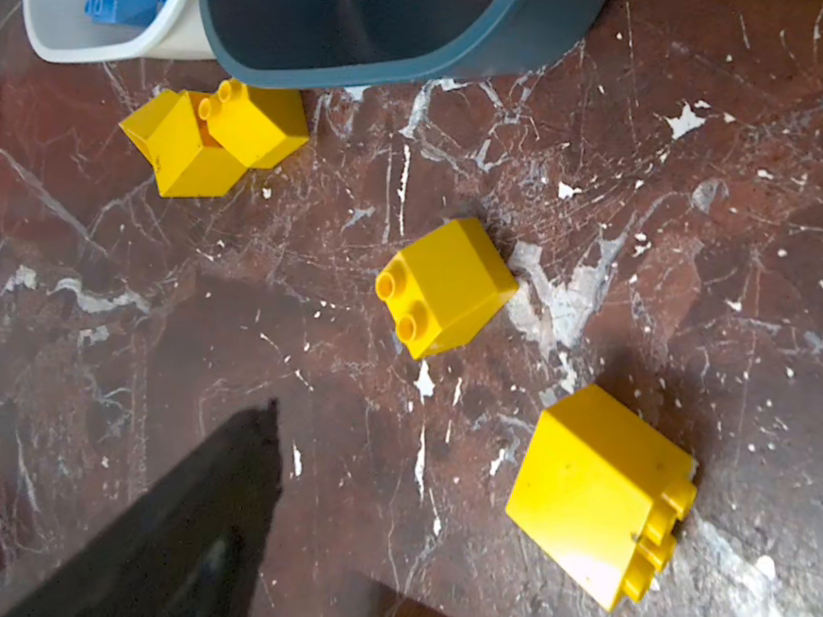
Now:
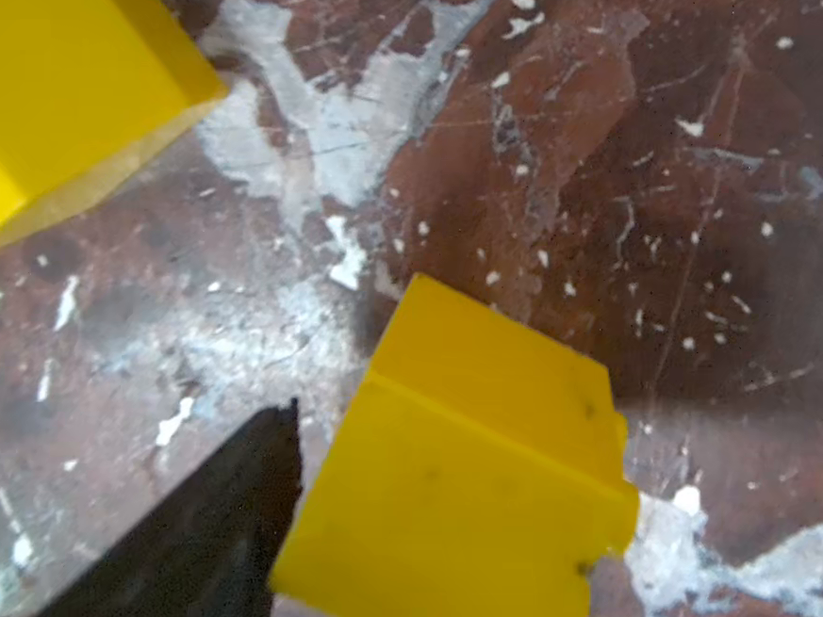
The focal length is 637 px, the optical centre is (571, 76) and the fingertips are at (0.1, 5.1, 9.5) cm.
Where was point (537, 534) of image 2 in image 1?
[613, 513]
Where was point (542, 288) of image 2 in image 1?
[663, 402]
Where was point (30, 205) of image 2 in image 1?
[444, 333]
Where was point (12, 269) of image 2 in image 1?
[439, 373]
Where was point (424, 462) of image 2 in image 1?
[564, 460]
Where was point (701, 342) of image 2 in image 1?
[760, 448]
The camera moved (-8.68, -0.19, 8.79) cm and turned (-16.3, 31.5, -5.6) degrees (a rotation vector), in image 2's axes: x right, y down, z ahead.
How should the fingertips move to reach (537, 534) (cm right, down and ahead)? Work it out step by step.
Same point in image 1: (613, 513)
Lens distortion: small
Corrected for the turn = (613, 513) rotated by (16.3, -31.5, 5.6) degrees = (219, 305)
Parallax in x = 219 - 537 = -318 px
Pixels from centre = 219 - 571 = -352 px
Depth = (focal length * move right - pixels from centre * move ahead) / parallax = (637 * (-8.68) - (-352) * 8.79) / (-318) = (-5529.16 - (-3094.08)) / (-318) = -2435.08 / (-318) = 7.7 cm
Right of the camera ~ -0.4 cm
Down from the camera ~ 5.2 cm
Offset = (right, down, depth) - fingertips = (-0.4, 5.2, 7.7) - (0.1, 5.1, 9.5) = (-0.5, 0.1, -1.8) cm
Between the fingers? yes
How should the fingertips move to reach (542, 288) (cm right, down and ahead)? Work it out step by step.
Same point in image 1: (663, 402)
Lens distortion: small
Corrected for the turn = (663, 402) rotated by (16.3, -31.5, 5.6) degrees = (279, 201)
Parallax in x = 279 - 542 = -263 px
Pixels from centre = 279 - 571 = -292 px
Depth = (focal length * move right - pixels from centre * move ahead) / parallax = (637 * (-8.68) - (-292) * 8.79) / (-263) = (-5529.16 - (-2566.68)) / (-263) = -2962.48 / (-263) = 11.3 cm
Right of the camera ~ -0.5 cm
Down from the camera ~ 3.5 cm
Offset = (right, down, depth) - fingertips = (-0.5, 3.5, 11.3) - (0.1, 5.1, 9.5) = (-0.6, -1.6, 1.8) cm
Between the fingers? no
